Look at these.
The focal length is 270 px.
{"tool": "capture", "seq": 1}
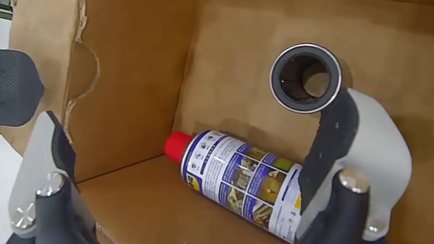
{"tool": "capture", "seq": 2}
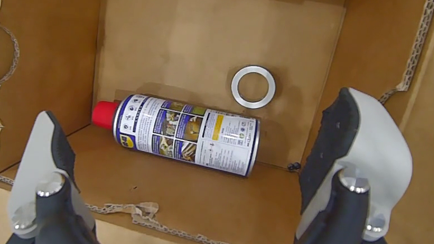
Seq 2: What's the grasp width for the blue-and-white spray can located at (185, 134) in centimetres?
6.2 cm
